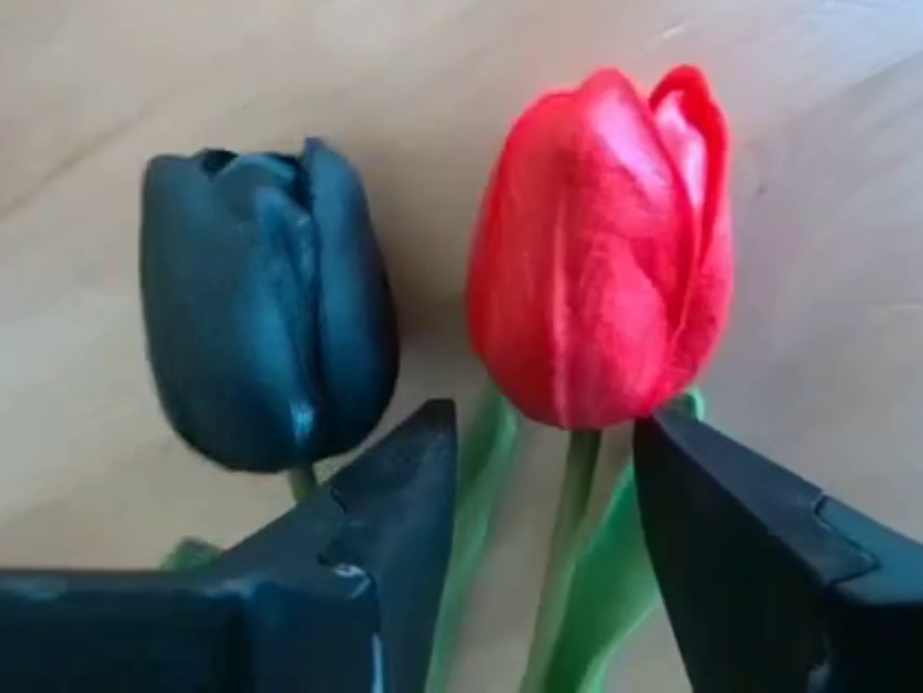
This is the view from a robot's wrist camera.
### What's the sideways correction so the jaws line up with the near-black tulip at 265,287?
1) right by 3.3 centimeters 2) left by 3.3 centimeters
2

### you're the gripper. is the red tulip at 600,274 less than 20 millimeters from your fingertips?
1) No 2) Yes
1

